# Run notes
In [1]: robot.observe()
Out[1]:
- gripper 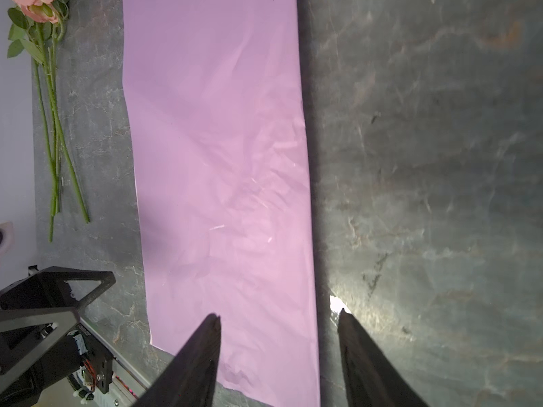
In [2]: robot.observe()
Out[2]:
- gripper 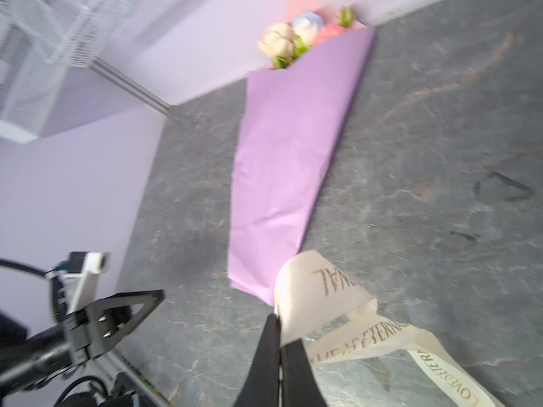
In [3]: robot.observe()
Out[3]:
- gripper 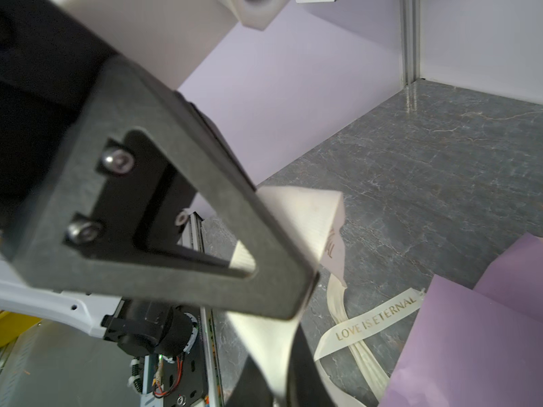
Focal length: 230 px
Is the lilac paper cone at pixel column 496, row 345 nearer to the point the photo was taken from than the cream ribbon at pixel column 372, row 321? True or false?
true
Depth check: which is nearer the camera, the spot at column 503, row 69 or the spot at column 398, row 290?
spot at column 398, row 290
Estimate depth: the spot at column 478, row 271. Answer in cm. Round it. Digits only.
29
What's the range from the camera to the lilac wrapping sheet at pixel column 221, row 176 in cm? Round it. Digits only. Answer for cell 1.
24
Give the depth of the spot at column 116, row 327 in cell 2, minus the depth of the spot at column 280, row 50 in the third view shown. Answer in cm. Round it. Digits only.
-16
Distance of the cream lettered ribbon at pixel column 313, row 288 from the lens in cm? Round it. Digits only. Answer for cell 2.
9
